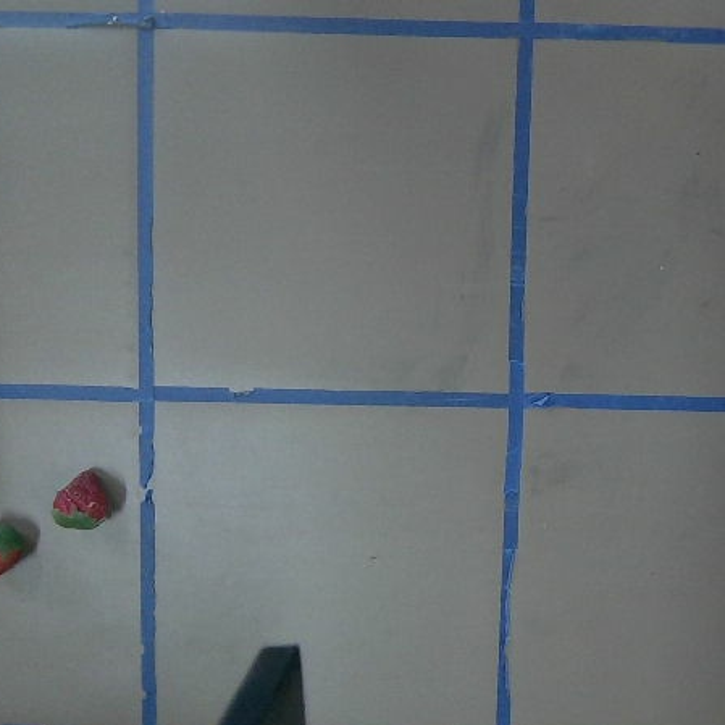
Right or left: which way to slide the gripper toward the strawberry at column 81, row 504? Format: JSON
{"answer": "left"}
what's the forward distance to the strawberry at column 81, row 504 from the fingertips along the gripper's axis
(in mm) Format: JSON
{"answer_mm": 308}
